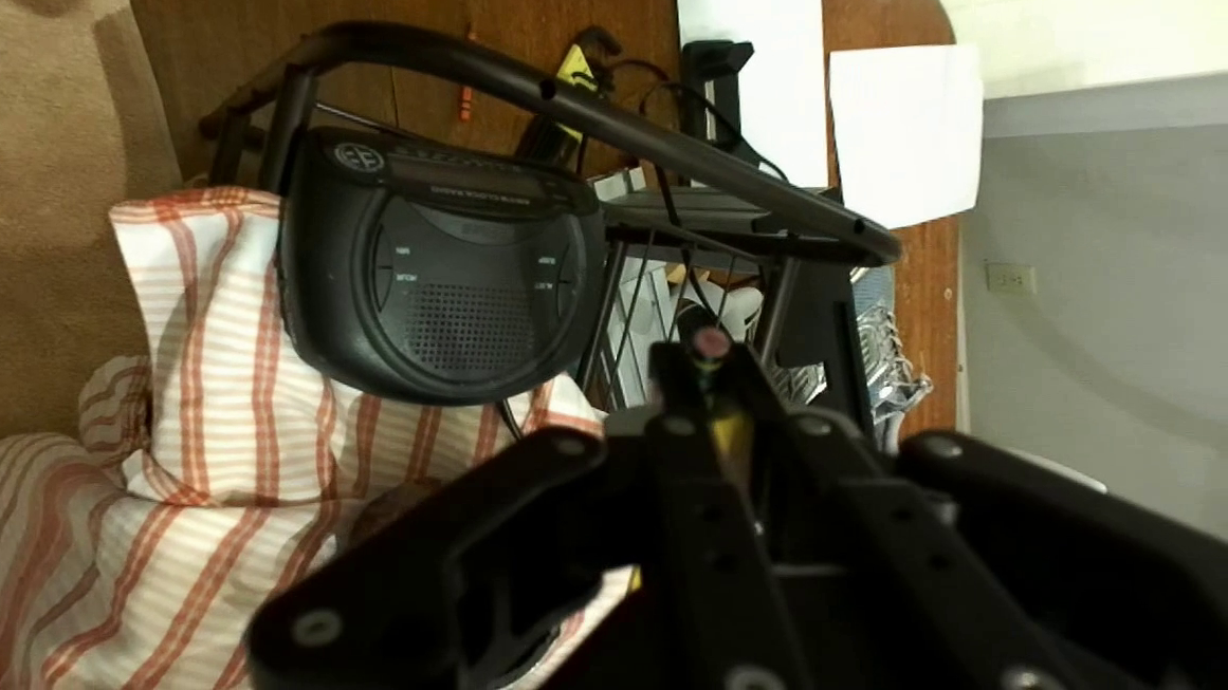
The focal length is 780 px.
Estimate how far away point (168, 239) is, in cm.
31.0
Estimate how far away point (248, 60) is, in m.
0.590
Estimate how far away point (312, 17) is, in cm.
60.9
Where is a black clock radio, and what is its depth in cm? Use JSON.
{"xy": [440, 237], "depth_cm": 29.8}
